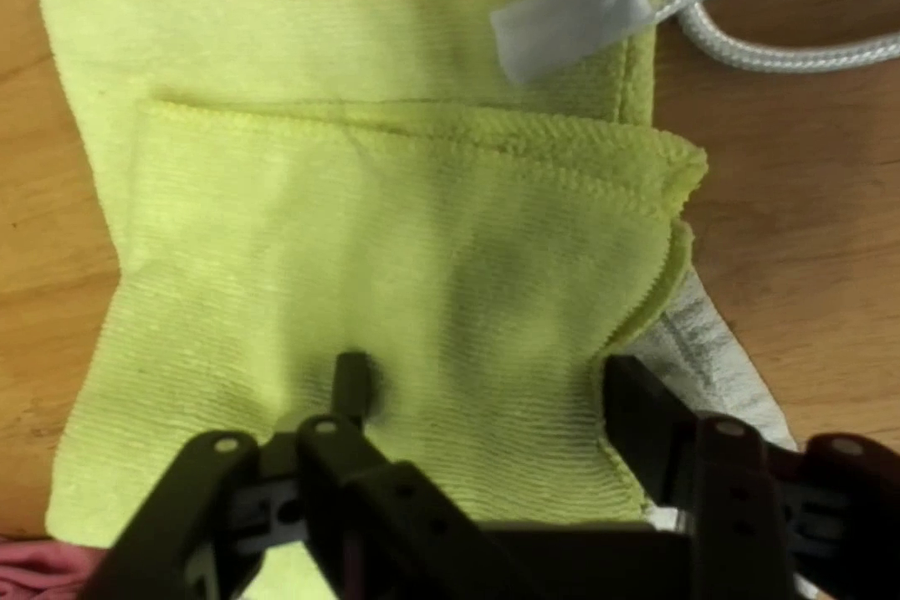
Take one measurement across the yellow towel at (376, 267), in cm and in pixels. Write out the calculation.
Physical size ≈ 15.5 cm
Edge pixels: (122, 271), (683, 264)
Size in the image = √((683 - 122)² + (271 - 264)²) = 561 px
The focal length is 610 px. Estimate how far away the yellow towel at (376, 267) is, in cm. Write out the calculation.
Distance from the camera = focal length × physical size / size in the image = 610 × 15.5 / 561 = 16.9 cm
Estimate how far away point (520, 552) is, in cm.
9.0
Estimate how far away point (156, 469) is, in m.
0.17
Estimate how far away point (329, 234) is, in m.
0.17
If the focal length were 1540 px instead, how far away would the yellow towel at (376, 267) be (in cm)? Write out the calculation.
Distance from the camera = focal length × physical size / size in the image = 1540 × 15.5 / 561 = 42.5 cm
